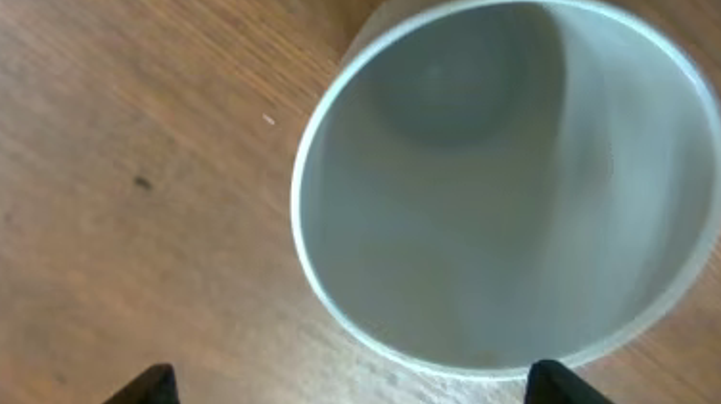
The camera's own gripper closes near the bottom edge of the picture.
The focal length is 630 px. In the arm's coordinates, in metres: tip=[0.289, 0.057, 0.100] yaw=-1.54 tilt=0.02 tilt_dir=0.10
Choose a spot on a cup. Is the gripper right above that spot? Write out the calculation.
Cup: at (514, 167)
Where the gripper would land: (355, 278)
Error right in the picture ≈ 0.046 m
Error up in the picture ≈ -0.002 m
Picture right, in the arm's axes = (cos(yaw), sin(yaw)) = (cos(-1.54), sin(-1.54)) = (0.031, -1.000)
Picture up, in the arm's axes = (-sin(yaw), cos(yaw)) = (1.000, 0.031)
Move = error right * picture right + error up * picture up = 0.046 * (0.031, -1.000) + (-0.002) * (1.000, 0.031) = (-0.001, -0.046) m
Target = tip + move = (0.289, 0.057) + (-0.001, -0.046) = (0.288, 0.011) m
Length of the move = sqrt((-0.001)^2 + (-0.046)^2) = 0.046 m
Lined up (within 0.02 m)? 0.046 >= 0.02, so no
